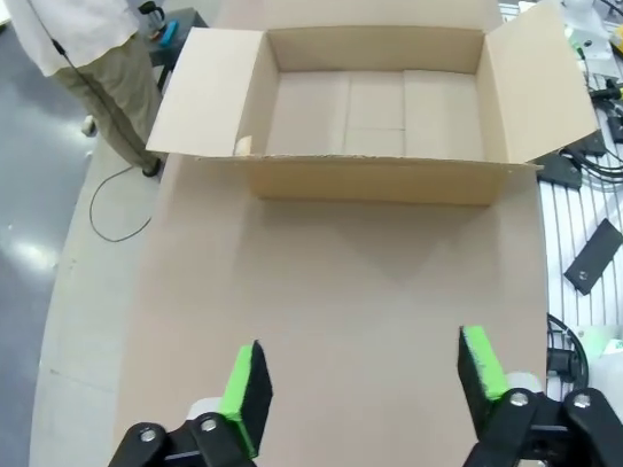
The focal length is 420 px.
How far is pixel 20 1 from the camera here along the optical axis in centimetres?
78.5

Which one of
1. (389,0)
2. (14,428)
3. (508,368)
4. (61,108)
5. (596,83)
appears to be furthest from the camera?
(61,108)

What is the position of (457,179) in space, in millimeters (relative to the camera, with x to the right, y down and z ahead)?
(184, -68, 500)

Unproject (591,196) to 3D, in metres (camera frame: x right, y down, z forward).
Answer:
(0.548, -0.070, 0.683)

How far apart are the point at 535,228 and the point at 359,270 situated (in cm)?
26.3

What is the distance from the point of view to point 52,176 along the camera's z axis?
192.2cm

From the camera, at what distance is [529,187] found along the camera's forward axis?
56.2cm

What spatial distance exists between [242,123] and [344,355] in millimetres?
340

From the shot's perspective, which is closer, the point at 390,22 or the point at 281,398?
the point at 281,398

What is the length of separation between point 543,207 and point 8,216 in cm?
244.5

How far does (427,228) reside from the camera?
1.852 feet

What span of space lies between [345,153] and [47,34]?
96.1 cm

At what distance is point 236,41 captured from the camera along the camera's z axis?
0.595m

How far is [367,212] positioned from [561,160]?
444mm

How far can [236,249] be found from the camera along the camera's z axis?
597 millimetres

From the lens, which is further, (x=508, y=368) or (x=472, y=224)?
(x=472, y=224)

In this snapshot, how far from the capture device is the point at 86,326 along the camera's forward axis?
62.21 inches

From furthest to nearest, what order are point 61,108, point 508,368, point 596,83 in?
point 61,108
point 596,83
point 508,368

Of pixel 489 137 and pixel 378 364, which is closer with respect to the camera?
pixel 378 364

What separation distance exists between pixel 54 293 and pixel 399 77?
176.3 centimetres

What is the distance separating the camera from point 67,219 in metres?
1.799

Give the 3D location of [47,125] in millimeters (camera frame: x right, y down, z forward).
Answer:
(-1582, -635, 2080)

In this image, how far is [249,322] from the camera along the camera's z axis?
1.827 ft
